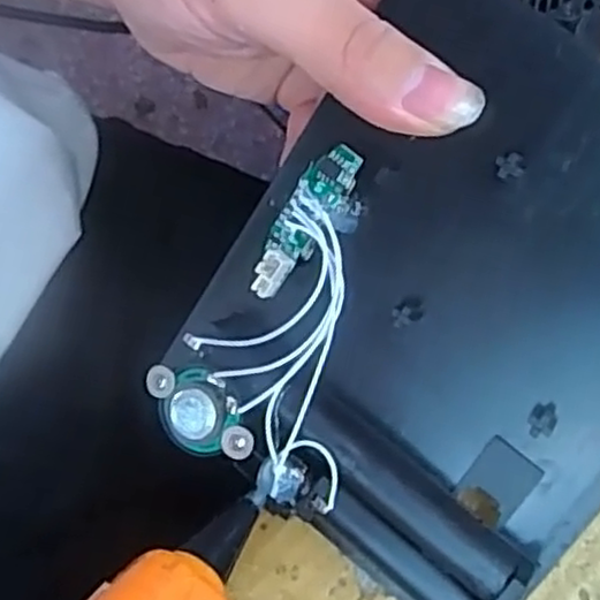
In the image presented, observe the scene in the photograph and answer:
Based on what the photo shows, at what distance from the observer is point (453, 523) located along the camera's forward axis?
179 millimetres

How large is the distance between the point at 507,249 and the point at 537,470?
0.172ft

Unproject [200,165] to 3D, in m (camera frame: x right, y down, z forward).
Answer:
(-0.056, -0.080, 0.484)

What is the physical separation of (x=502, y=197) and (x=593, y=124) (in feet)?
0.09

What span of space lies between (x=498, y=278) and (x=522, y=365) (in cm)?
2.2

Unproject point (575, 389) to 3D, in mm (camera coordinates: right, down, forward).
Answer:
(65, 21, 174)

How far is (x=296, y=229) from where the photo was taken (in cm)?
18.7

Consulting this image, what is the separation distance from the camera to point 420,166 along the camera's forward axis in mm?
180

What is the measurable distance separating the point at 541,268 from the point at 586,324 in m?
0.02

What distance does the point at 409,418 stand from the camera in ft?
0.63

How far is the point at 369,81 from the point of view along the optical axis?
0.17 m

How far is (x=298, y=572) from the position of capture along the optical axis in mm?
203

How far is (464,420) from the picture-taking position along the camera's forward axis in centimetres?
18.6

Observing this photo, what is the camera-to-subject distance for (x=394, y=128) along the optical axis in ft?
0.58

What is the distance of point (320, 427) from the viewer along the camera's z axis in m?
0.19

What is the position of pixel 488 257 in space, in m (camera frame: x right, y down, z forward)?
(0.045, -0.010, 0.179)
